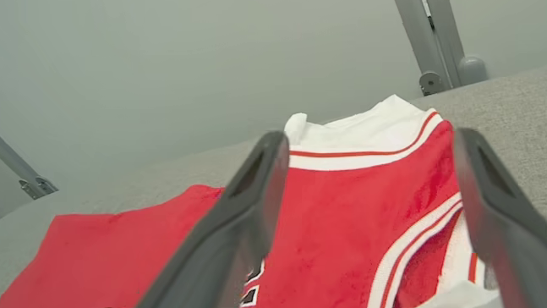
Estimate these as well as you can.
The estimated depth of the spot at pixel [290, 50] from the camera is 67.7 centimetres.
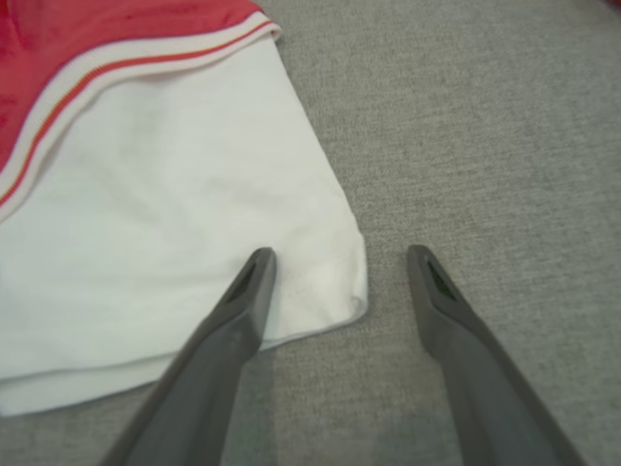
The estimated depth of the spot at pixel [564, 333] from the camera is 8.4 centimetres.
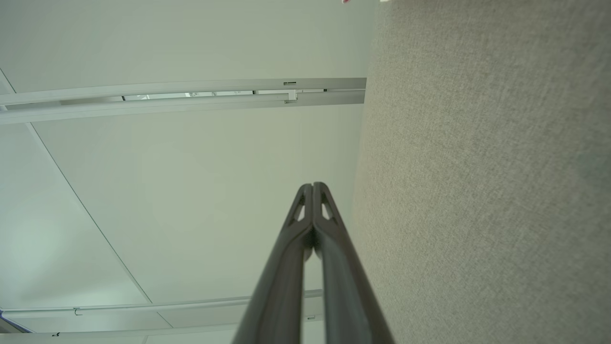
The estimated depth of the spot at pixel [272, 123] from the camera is 72.4 centimetres.
